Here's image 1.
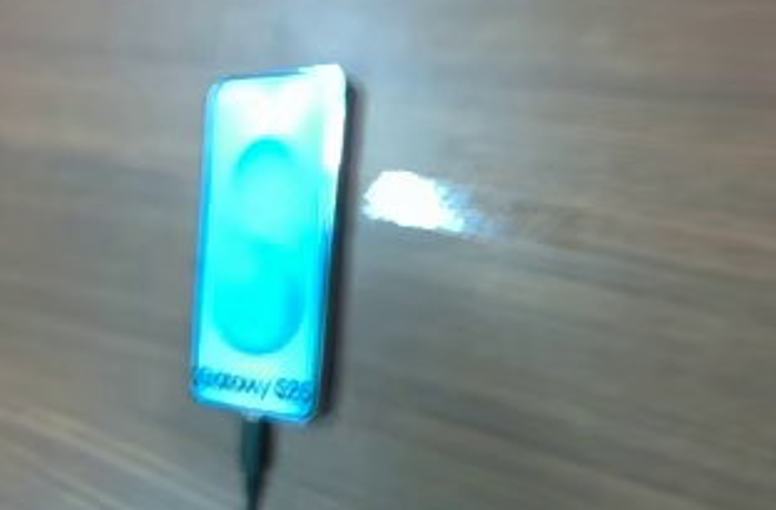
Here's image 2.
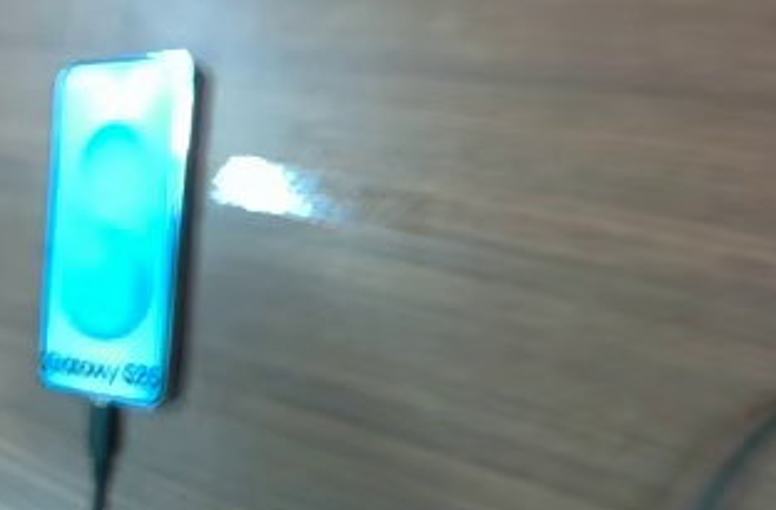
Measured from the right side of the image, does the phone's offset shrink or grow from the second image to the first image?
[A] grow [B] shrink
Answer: B
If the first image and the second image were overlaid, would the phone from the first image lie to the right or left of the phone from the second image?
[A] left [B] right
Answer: B
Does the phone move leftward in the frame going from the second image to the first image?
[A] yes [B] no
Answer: B
